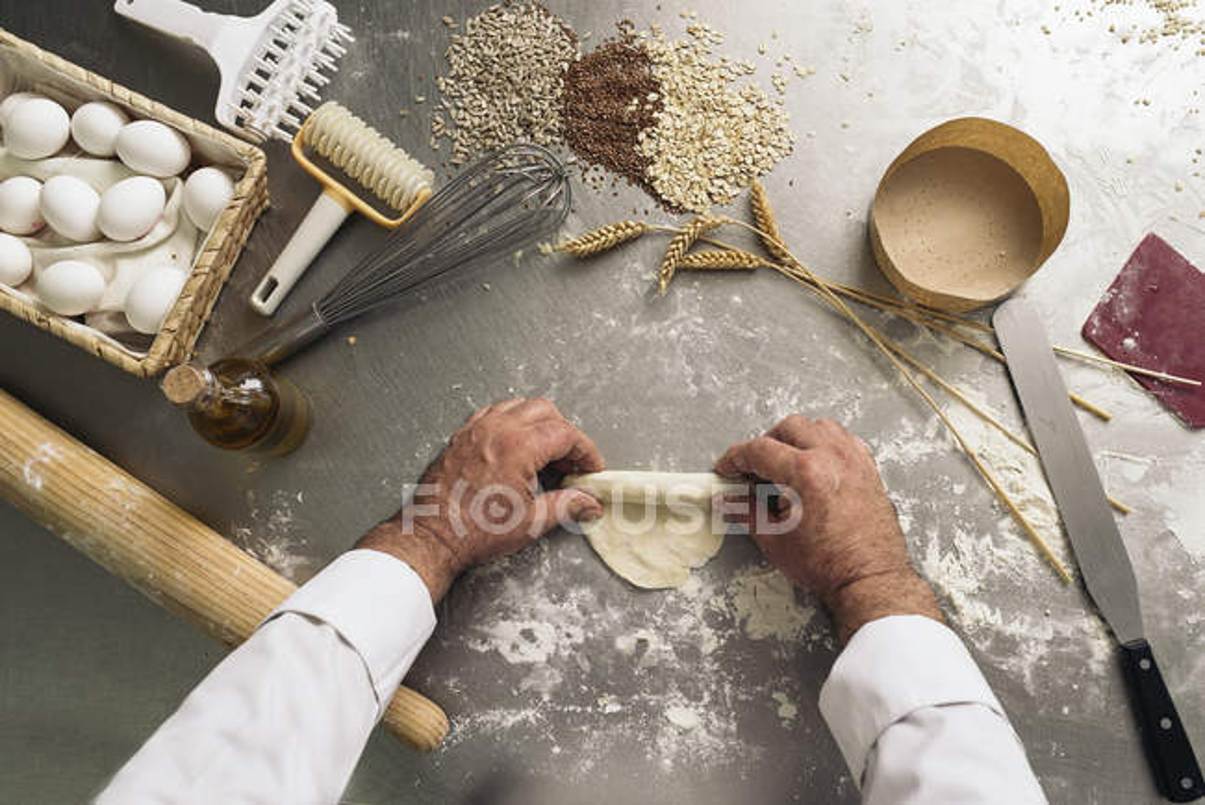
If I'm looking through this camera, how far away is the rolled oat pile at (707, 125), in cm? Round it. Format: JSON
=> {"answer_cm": 69}
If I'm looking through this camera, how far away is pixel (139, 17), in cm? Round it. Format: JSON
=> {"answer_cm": 68}
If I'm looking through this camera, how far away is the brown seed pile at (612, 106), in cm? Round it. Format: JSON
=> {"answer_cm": 69}
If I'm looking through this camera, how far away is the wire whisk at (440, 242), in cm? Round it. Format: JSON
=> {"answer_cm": 68}
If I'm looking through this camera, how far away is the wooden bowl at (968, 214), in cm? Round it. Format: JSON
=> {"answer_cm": 67}
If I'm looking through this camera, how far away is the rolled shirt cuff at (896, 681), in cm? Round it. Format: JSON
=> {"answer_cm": 55}
